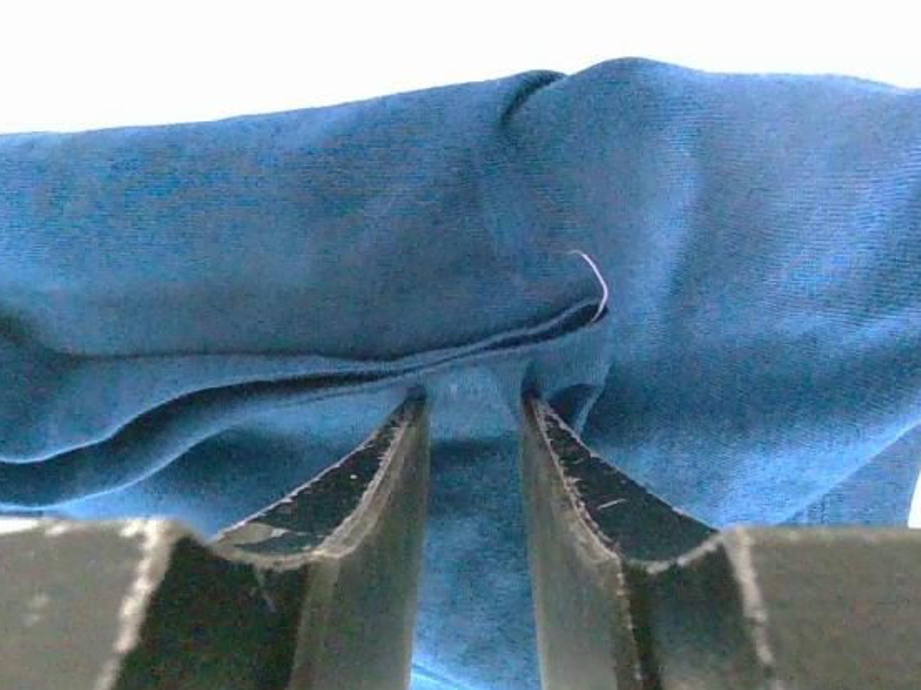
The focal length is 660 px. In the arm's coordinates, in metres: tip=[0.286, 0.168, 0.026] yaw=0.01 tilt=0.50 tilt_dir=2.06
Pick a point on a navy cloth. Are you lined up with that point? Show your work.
Navy cloth: at (188, 310)
Where the gripper would land: (468, 404)
Error right in the picture ≈ -0.061 m
Error up in the picture ≈ 0.022 m
Picture right, in the arm's axes = (cos(yaw), sin(yaw)) = (cos(0.01), sin(0.01)) = (1.000, 0.010)
Picture up, in the arm's axes = (-sin(yaw), cos(yaw)) = (-0.010, 1.000)
Move = error right · picture right + error up · picture up = -0.061 · (1.000, 0.010) + 0.022 · (-0.010, 1.000) = (-0.061, 0.021) m
New position = tip + move = (0.286, 0.168) + (-0.061, 0.021) = (0.225, 0.189) m
Length of the move = √((-0.061)² + 0.021²) = 0.065 m
Lined up (within 0.02 m)? 0.065 ≥ 0.02, so no
